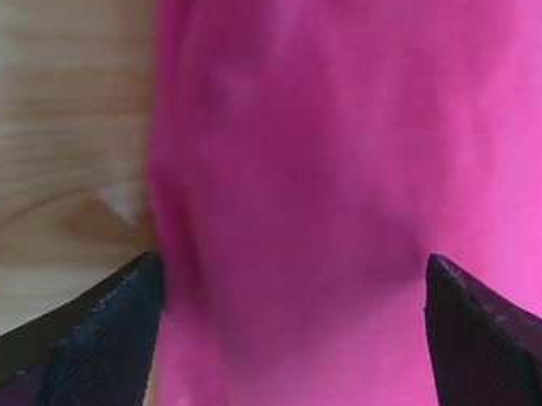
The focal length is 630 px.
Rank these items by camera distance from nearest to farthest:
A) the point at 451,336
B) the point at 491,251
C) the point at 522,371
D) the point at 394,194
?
the point at 522,371 → the point at 451,336 → the point at 394,194 → the point at 491,251

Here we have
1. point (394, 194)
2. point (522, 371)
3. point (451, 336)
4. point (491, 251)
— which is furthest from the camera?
point (491, 251)

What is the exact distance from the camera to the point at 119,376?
11.7 centimetres

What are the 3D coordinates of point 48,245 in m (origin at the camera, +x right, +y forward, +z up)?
(-0.048, 0.136, -0.009)

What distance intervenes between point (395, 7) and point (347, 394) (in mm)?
92

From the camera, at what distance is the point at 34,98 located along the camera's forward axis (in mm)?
121

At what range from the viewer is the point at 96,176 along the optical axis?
13.5cm

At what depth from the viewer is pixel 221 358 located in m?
0.138

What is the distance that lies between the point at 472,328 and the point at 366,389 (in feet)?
0.179

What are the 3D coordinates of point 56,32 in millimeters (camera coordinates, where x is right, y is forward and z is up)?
(-40, 118, 32)

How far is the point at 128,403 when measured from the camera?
0.408 feet

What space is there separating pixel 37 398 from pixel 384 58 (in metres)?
0.093

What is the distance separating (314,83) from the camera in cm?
12.4

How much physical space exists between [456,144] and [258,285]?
6.1cm

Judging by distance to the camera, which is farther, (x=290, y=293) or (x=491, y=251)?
(x=491, y=251)

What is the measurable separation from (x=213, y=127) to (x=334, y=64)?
2.8cm

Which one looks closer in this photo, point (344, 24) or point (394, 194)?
point (344, 24)

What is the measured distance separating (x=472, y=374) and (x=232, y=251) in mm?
52

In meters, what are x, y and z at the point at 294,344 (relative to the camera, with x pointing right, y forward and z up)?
(0.006, 0.142, -0.032)

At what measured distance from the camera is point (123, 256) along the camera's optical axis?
147mm

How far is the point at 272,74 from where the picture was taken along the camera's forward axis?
0.119 meters

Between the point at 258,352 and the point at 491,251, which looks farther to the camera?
the point at 491,251

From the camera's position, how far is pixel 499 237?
0.177m
